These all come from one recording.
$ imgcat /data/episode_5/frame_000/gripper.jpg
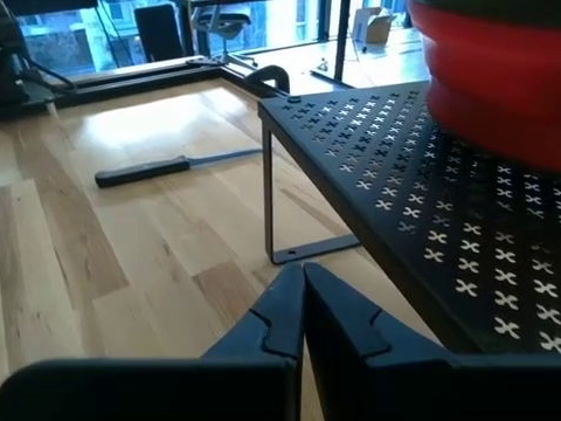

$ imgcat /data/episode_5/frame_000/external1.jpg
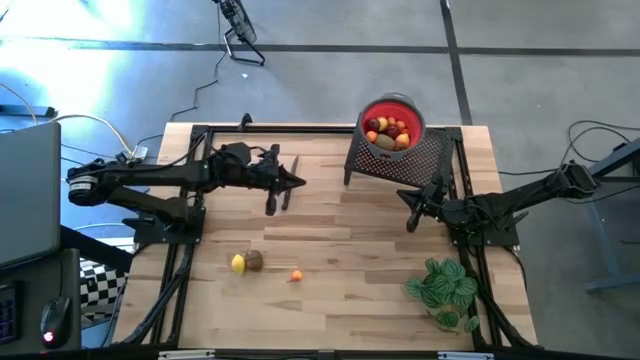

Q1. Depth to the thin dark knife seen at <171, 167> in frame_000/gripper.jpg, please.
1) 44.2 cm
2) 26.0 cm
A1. 1

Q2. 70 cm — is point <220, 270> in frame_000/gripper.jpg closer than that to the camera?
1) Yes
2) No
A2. 1

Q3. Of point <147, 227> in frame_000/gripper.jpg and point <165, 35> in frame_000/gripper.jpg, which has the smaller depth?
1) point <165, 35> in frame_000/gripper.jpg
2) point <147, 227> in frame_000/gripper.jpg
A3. 2

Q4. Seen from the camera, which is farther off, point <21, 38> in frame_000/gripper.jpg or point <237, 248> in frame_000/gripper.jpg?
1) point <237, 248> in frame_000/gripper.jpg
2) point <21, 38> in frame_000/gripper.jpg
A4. 2

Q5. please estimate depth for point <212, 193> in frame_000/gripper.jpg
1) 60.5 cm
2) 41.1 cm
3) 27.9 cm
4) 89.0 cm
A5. 2

